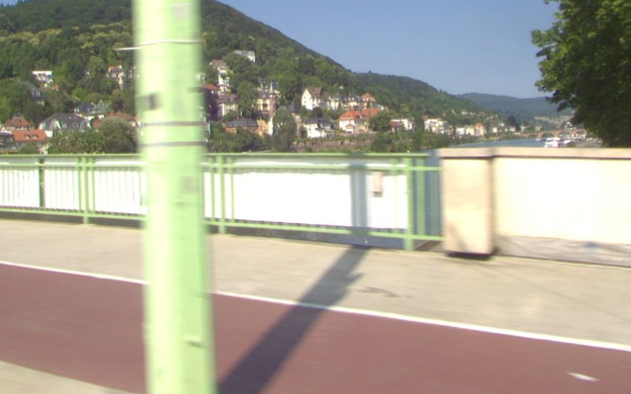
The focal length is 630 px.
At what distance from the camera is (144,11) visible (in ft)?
8.64

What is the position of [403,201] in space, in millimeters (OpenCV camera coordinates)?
(974, 45, 7347)

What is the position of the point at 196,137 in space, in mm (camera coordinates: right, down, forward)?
(-525, -251, 2728)

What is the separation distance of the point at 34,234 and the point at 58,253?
159 centimetres

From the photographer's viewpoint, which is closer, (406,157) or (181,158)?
(181,158)

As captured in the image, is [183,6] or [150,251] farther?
[150,251]

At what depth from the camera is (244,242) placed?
7.85 metres

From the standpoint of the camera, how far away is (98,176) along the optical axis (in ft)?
30.9

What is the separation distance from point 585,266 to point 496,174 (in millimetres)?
1200

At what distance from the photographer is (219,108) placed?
2696 mm

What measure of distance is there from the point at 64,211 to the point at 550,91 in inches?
1319

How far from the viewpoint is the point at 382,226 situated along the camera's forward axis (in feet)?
24.4

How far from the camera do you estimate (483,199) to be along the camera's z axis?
22.0 ft

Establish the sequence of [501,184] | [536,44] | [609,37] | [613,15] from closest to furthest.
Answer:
[501,184] < [613,15] < [609,37] < [536,44]

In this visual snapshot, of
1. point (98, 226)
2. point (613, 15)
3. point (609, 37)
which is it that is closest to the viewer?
point (98, 226)

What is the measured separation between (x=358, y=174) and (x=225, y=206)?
1883mm

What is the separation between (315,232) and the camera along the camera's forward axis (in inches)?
303

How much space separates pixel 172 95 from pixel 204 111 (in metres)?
0.16

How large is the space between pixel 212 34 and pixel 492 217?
4676 mm

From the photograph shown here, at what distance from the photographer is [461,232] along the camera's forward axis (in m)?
6.82

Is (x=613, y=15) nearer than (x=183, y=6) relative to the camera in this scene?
No

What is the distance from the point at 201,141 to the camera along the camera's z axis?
108 inches

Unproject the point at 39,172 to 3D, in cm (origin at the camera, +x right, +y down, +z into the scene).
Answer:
(-452, -38, 994)
